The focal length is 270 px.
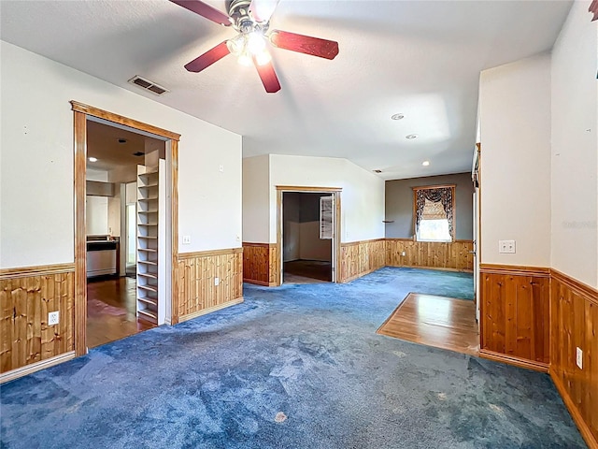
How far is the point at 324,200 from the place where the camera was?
22.5ft

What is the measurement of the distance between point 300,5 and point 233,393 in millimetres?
2734

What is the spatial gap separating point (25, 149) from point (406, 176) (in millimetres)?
7982

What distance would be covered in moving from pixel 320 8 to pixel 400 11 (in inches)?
21.0

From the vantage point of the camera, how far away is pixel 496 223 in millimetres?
2482

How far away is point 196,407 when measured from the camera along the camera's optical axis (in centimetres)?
186

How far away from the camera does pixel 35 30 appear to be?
2.04 metres

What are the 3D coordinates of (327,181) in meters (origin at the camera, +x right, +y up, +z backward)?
(0.62, 0.94, -5.91)

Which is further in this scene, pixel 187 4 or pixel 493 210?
pixel 493 210

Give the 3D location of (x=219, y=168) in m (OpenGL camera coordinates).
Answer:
(-1.17, 0.82, -4.01)

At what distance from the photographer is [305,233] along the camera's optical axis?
33.4ft

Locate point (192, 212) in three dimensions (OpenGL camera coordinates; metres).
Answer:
(-1.43, 0.16, -3.63)

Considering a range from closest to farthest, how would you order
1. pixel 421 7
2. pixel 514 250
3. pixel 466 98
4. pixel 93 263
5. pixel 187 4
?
pixel 187 4 < pixel 421 7 < pixel 514 250 < pixel 466 98 < pixel 93 263

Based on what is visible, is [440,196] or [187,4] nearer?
[187,4]

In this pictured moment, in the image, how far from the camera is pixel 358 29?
2.00 m

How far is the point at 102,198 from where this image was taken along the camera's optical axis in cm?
719

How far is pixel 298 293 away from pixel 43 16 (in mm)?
4499

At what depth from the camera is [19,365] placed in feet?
7.34

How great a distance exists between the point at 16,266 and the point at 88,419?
55.6 inches

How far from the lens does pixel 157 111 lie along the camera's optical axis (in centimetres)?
323

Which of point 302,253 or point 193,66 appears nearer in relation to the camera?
point 193,66

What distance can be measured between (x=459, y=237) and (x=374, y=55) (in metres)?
6.69

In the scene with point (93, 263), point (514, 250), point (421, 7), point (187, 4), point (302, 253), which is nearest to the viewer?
point (187, 4)
